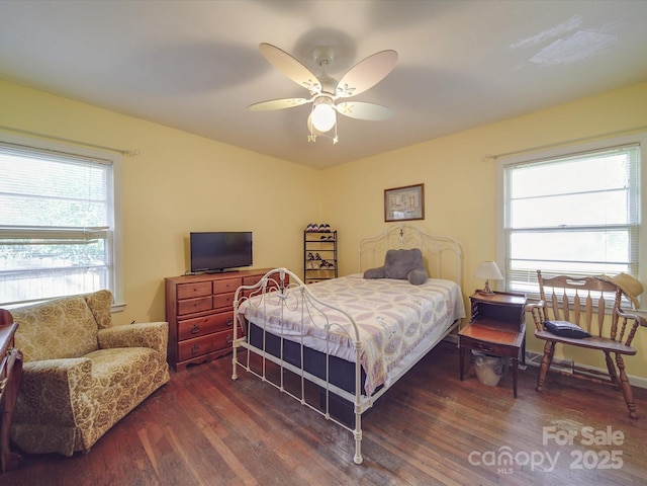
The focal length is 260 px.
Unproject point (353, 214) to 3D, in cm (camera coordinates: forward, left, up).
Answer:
(433, -50, 48)

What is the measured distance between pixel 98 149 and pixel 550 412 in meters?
4.57

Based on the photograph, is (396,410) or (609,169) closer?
(396,410)

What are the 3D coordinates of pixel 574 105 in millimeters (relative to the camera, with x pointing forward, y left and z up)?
(2498, -2436, 1328)

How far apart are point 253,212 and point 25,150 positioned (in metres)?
2.23

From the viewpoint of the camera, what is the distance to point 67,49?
1.76 m

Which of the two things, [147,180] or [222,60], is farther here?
[147,180]

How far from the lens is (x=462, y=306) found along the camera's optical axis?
3025 mm

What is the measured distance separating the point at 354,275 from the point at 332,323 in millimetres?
2100

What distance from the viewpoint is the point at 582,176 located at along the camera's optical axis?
253 cm

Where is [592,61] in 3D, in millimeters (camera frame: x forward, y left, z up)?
(1920, -2008, 1353)

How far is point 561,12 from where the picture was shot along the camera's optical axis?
1.48m

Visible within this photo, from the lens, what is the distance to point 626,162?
2326mm

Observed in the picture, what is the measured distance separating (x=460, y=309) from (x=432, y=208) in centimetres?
134

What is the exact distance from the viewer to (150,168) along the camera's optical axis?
2.87m

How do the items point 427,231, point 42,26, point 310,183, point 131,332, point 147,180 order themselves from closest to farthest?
point 42,26 < point 131,332 < point 147,180 < point 427,231 < point 310,183

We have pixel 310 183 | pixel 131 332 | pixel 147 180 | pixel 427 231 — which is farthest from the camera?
pixel 310 183

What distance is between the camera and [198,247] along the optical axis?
120 inches

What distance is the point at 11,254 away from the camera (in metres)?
2.18

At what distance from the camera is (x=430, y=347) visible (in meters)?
2.36

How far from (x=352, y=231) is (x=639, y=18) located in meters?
3.34

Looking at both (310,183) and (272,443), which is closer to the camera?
(272,443)

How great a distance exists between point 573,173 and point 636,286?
3.72 feet
